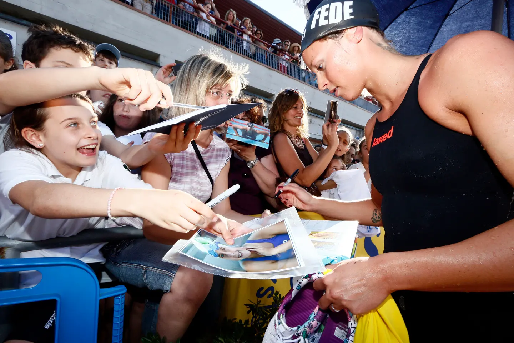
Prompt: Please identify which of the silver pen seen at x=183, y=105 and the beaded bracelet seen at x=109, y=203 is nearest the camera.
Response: The beaded bracelet.

